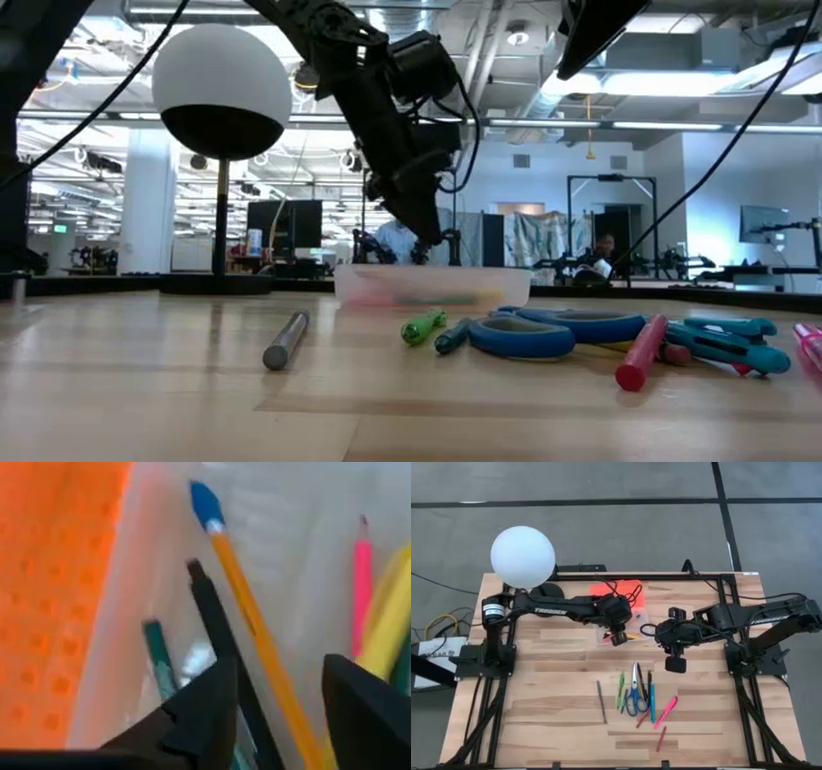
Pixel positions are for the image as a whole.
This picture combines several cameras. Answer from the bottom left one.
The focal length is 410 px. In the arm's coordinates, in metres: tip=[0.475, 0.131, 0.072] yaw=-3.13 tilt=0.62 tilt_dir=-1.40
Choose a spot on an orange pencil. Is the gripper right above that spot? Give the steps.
Orange pencil: pixel (255, 637)
Going straight down, the gripper lands at: (287, 690)
Error right in the picture ≈ -0.013 m
Error up in the picture ≈ 0.022 m
Picture right, in the arm's axes = (cos(yaw), sin(yaw)) = (cos(-3.13), sin(-3.13)) = (-1.000, -0.012)
Picture up, in the arm's axes = (-sin(yaw), cos(yaw)) = (0.012, -1.000)
Move = error right × picture right + error up × picture up = -0.013 × (-1.000, -0.012) + 0.022 × (0.012, -1.000) = (0.013, -0.022) m
Goal = tip + move = (0.475, 0.131) + (0.013, -0.022) = (0.488, 0.109) m
Distance to move = √(0.013² + (-0.022)²) = 0.026 m
Lined up (within 0.02 m)? 0.026 ≥ 0.02, so no
